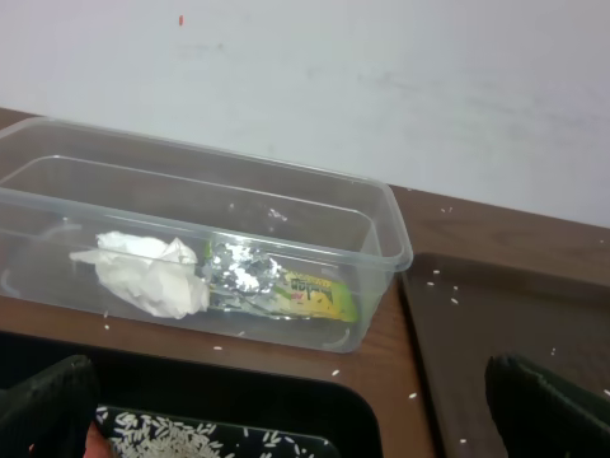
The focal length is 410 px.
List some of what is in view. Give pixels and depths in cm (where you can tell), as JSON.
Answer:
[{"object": "foil ball", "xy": [234, 269], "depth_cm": 27.2}, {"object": "black tray", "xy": [266, 395], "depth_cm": 24.6}, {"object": "clear tub", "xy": [176, 215]}, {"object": "green-yellow packet", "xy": [310, 295], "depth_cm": 28.7}, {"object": "crumpled napkin", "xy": [145, 272], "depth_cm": 28.2}]

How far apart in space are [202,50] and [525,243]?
49.8 cm

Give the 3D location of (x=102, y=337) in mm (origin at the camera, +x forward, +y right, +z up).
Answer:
(289, -145, -78)

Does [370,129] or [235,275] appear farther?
[370,129]

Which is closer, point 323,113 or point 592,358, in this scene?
point 592,358

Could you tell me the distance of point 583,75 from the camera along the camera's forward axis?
54.7 centimetres

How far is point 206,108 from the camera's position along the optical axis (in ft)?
1.926

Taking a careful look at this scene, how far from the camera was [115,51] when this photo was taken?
1.815 ft

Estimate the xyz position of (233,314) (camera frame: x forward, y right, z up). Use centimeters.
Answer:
(30.3, -5.3, -6.3)

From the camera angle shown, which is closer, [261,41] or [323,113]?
[261,41]

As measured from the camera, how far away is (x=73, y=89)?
1.907ft

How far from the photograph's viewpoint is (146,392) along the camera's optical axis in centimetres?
24.3

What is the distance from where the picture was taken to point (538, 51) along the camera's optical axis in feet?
1.752

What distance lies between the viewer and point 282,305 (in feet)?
0.967

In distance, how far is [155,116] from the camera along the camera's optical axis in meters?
0.595

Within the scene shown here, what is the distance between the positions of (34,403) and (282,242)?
7.52 inches

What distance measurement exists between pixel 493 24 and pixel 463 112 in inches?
4.39

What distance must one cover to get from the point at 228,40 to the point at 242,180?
0.268 meters
